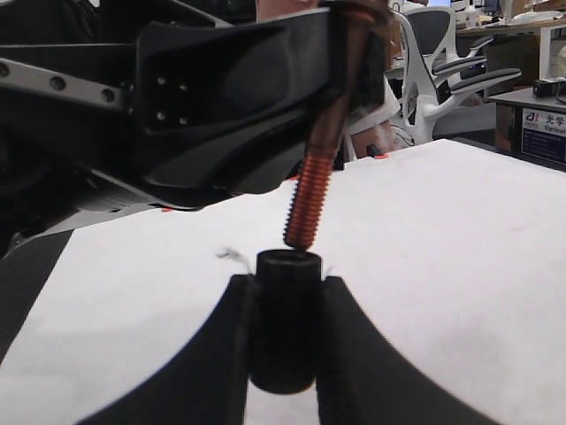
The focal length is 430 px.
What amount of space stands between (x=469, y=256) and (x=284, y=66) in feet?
1.046

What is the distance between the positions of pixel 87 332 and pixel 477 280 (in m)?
0.316

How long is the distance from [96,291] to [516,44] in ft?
11.072

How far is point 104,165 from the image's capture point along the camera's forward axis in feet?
0.478

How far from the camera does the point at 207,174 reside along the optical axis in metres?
0.147

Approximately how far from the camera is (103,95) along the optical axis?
14.0cm

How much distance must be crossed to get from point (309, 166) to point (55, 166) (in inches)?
4.88

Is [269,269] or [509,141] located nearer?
[269,269]

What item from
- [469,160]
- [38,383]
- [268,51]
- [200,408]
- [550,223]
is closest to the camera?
[200,408]

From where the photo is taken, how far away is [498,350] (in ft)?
0.871

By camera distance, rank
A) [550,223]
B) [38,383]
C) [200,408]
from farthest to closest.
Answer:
[550,223], [38,383], [200,408]

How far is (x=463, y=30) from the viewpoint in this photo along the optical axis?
3161mm

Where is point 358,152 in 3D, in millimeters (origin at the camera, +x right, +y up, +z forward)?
(131, 70, 777)

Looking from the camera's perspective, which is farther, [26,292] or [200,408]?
[26,292]

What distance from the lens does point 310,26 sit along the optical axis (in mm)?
106

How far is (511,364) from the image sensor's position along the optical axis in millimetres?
253

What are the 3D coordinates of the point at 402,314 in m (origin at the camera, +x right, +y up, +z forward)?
(0.084, -0.089, 0.313)

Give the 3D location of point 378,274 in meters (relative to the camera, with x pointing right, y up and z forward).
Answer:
(0.079, -0.071, 0.369)

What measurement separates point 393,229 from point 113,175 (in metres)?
0.346

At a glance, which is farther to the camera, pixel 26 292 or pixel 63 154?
pixel 26 292

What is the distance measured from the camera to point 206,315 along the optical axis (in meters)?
0.352

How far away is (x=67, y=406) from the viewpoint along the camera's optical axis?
0.279 metres

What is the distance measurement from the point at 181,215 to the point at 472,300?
397 mm
